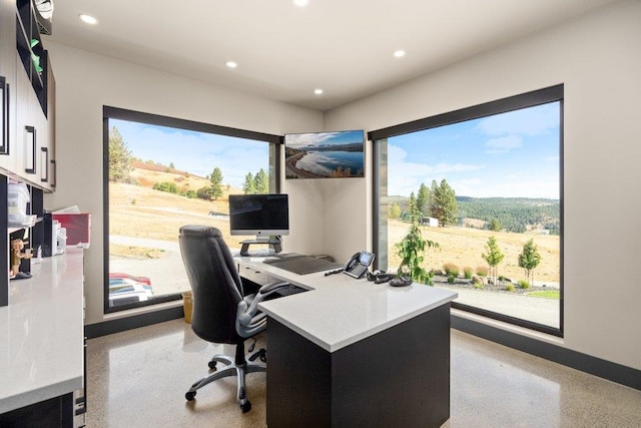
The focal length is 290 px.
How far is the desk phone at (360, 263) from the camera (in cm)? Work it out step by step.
Opposite edges: (365, 251), (352, 277)
True size parallel to the image plane ≈ 21.3 cm
Size in the image = sqrt((365 - 352)^2 + (277 - 251)^2) = 29 px
Depth = focal length * true size / size in the image = 290 * 21.3 / 29 = 213.0 cm
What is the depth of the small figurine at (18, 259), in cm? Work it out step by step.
Opposite edges: (21, 239), (20, 279)
True size parallel to the image plane ≈ 22.8 cm
Size in the image = sqrt((21 - 20)^2 + (279 - 239)^2) = 40 px
Depth = focal length * true size / size in the image = 290 * 22.8 / 40 = 165.3 cm
